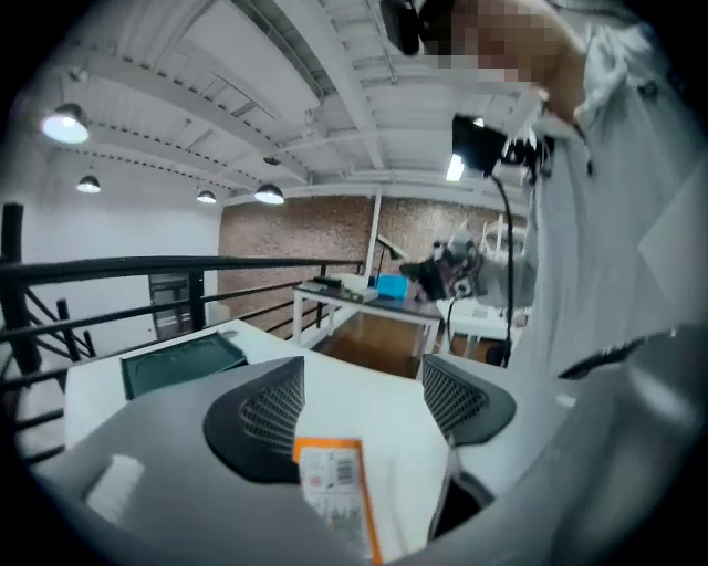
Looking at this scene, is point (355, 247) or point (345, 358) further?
point (355, 247)

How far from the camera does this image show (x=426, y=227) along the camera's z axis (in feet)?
10.432

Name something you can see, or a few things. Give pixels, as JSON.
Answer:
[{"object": "box", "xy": [337, 488]}]

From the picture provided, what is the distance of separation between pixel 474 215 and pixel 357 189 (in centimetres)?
250.4

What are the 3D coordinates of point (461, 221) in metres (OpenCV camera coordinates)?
(2.123, -1.218, 2.949)

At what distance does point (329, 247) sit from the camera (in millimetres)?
3908

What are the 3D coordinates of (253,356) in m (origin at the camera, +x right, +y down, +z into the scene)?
(-0.286, 0.209, 0.400)

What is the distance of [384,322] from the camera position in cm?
300.2

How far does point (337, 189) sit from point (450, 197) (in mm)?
2428

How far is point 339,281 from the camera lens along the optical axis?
1.679 m

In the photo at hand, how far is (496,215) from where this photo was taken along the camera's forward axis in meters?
2.703

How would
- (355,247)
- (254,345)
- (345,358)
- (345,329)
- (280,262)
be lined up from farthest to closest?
(355,247) → (345,329) → (345,358) → (280,262) → (254,345)

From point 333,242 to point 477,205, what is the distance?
3240 mm

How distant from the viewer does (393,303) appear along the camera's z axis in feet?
4.166

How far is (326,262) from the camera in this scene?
209.3 centimetres

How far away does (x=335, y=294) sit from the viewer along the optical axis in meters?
1.334

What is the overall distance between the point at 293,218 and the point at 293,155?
1.591 metres

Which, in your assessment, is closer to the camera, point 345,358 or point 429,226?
point 345,358
